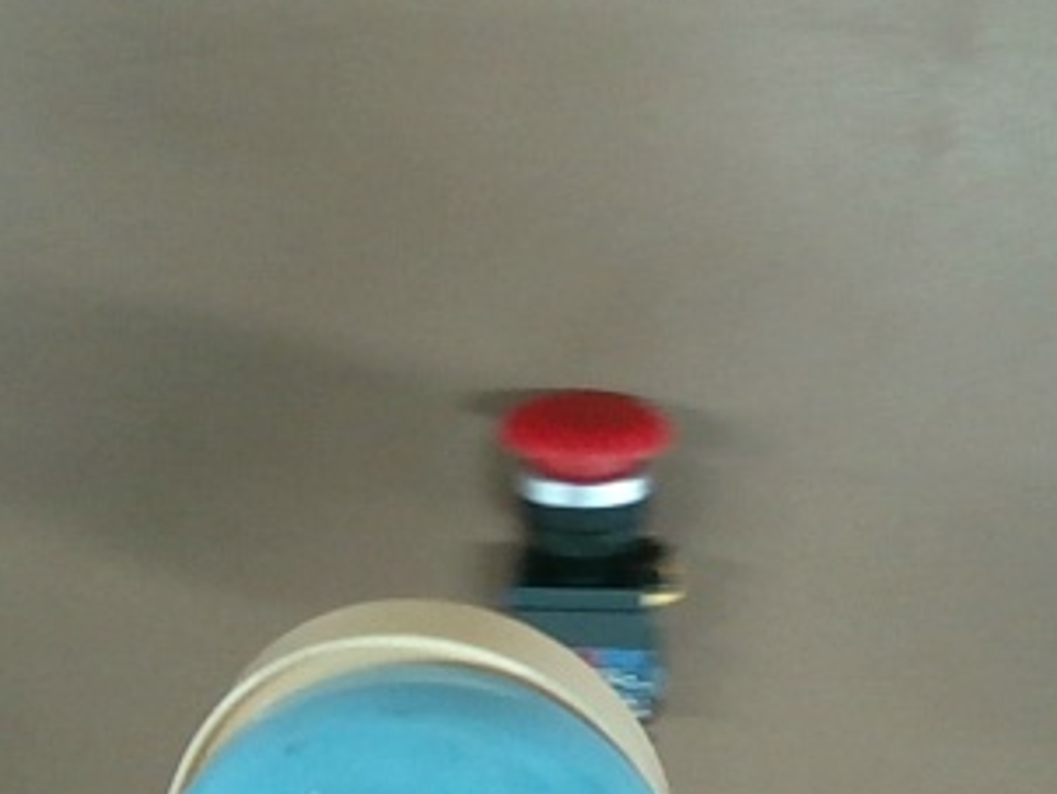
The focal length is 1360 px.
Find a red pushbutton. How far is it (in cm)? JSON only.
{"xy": [575, 431], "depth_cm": 30.3}
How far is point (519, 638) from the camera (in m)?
0.156
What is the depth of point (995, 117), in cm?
30.6
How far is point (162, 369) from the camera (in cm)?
33.5
